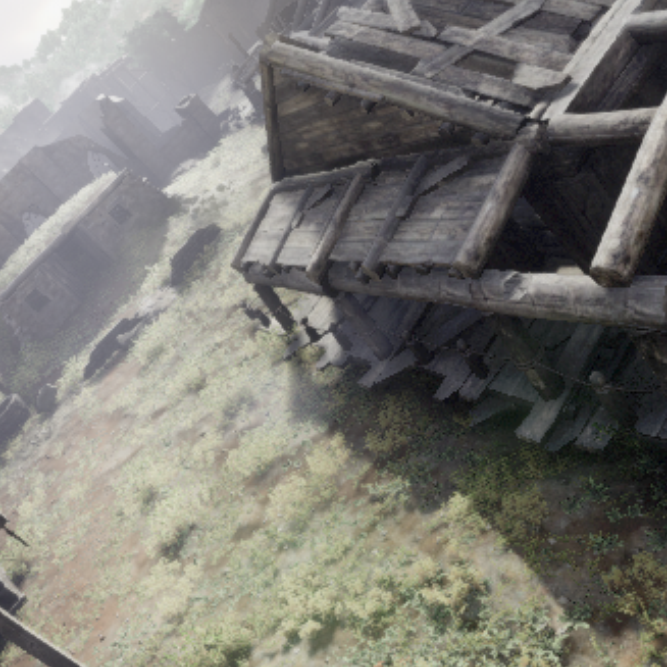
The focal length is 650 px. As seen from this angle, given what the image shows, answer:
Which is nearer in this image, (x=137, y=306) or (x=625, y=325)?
(x=625, y=325)

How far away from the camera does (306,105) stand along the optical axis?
517 inches

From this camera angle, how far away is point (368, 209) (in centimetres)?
1279

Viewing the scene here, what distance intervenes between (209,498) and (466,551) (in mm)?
6666

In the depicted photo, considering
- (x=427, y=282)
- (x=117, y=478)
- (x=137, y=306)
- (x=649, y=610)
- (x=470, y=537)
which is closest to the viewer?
(x=649, y=610)

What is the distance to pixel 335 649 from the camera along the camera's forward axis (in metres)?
9.54

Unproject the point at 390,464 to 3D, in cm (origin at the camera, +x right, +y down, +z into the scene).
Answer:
(94, 231, 1235)

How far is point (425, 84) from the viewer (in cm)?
1119

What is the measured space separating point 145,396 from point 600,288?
15.5 meters

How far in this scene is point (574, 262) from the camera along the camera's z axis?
12.2m

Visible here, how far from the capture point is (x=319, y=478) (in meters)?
13.1

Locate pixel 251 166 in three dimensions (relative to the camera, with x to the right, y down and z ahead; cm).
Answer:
(-373, -751, 2830)

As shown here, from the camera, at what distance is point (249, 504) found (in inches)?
544

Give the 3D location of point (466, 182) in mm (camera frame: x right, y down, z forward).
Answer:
(2080, -2504, 10909)

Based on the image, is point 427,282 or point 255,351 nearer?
point 427,282

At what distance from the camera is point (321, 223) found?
46.5 feet

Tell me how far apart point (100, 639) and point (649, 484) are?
10.3 meters

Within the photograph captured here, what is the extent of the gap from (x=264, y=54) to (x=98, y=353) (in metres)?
14.4

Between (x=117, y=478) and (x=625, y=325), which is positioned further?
(x=117, y=478)

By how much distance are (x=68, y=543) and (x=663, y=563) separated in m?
13.5

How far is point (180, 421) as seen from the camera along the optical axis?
1816 cm

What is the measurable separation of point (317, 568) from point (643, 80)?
9.16m

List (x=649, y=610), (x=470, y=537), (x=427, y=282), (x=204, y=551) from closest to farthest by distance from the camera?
1. (x=649, y=610)
2. (x=470, y=537)
3. (x=427, y=282)
4. (x=204, y=551)
